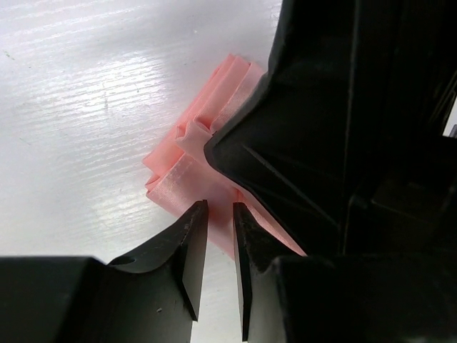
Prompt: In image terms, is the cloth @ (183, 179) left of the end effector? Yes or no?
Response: yes

